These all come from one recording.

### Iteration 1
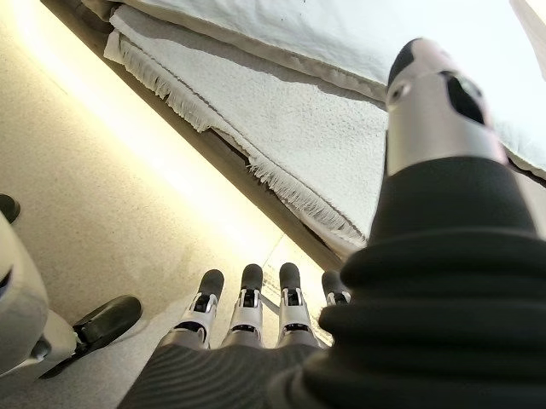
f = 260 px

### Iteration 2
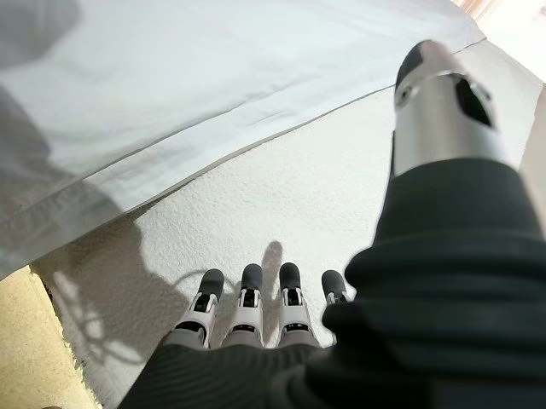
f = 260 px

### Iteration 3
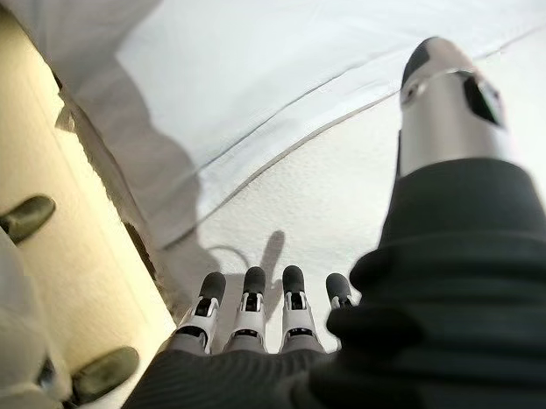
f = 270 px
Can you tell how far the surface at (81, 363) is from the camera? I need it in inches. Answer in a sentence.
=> I'd estimate 20.1 inches.
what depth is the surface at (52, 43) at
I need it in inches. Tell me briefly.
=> Roughly 14.7 inches.
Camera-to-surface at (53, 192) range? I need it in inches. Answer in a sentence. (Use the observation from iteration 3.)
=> I'd estimate 24.4 inches.
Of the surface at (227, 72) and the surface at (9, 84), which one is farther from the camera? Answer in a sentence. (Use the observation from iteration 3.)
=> The farther one is the surface at (9, 84).
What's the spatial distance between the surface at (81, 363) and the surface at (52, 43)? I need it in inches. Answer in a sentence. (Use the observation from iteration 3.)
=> It's about 21.4 inches.
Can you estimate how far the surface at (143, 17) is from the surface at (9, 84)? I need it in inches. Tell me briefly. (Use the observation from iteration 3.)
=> About 23.8 inches.
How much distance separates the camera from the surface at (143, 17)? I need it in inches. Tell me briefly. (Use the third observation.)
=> Approximately 14.0 inches.
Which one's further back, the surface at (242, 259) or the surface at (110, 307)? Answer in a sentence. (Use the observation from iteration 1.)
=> I think the surface at (242, 259).
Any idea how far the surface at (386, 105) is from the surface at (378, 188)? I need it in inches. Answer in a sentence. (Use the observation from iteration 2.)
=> It comes to 6.6 inches.
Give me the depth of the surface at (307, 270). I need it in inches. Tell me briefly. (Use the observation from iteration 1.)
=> Looks like 27.6 inches.
